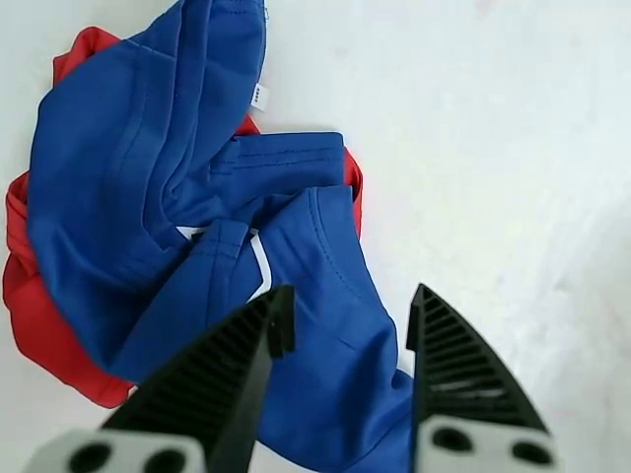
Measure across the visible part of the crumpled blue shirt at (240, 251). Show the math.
Real size ≈ 14.0 cm
Edges: (56, 305), (352, 219)
Size in the image = √((352 - 56)² + (305 - 219)²) = 308 px
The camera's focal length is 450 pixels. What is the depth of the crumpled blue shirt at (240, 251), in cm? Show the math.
Depth = focal length · real size / size in the image = 450 · 14.0 / 308 = 20.5 cm
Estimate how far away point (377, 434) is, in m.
0.210
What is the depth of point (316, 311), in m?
0.219
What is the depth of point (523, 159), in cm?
23.5
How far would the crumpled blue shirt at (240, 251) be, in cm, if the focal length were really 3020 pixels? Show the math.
Depth = focal length · real size / size in the image = 3020 · 14.0 / 308 = 137.3 cm
